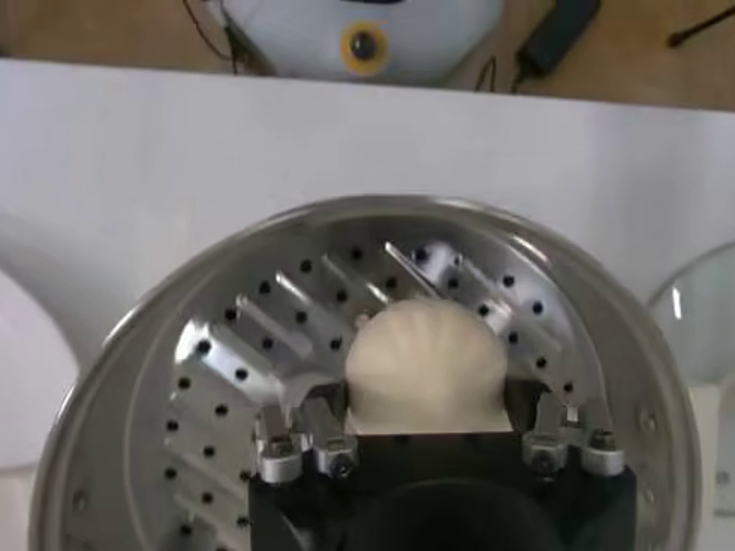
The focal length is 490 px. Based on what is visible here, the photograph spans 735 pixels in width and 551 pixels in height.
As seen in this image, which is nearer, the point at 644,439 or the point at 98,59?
the point at 644,439

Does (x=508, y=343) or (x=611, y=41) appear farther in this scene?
(x=611, y=41)

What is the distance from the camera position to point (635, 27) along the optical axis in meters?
1.17

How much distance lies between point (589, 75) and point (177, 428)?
125.0 cm

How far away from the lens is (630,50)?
1.17m

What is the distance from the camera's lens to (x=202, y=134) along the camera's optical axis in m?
0.40

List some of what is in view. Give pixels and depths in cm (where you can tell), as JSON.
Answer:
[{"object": "bun", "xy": [425, 367]}, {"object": "basket", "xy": [234, 375], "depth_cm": 27.8}]

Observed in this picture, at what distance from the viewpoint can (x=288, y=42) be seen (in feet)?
2.87

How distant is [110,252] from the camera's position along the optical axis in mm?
411

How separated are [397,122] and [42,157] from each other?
274mm

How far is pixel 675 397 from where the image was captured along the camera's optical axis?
0.22 m

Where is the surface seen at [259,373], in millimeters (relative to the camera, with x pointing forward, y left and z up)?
(279, 59, -54)

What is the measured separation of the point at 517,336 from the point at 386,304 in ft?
0.27

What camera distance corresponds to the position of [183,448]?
0.927ft

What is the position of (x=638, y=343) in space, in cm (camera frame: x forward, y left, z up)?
(22.4, -13.0, -3.3)

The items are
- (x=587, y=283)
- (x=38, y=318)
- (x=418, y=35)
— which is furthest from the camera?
(x=418, y=35)

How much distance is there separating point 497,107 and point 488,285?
0.20 metres

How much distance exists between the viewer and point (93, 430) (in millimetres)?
232
